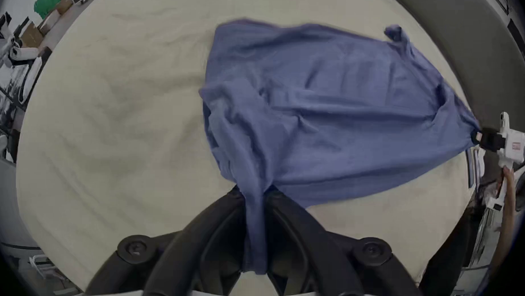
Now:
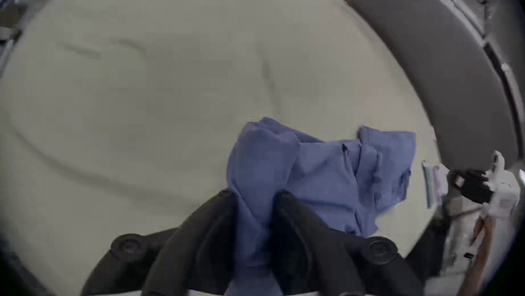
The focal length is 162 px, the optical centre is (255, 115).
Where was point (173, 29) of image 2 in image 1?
[238, 14]
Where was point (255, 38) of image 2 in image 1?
[318, 22]
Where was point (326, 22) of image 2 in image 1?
[368, 6]
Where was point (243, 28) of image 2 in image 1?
[305, 12]
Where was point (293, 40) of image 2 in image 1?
[349, 23]
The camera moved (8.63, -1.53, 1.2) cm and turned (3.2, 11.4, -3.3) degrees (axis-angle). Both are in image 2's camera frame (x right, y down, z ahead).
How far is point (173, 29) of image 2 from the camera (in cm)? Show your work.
Same point in image 1: (238, 14)
Lens distortion: too large to triangulate
Depth by eye ~ 27.0 cm
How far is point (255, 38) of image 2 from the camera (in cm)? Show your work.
Same point in image 1: (318, 22)
Lens distortion: too large to triangulate
Depth by eye ~ 31.6 cm
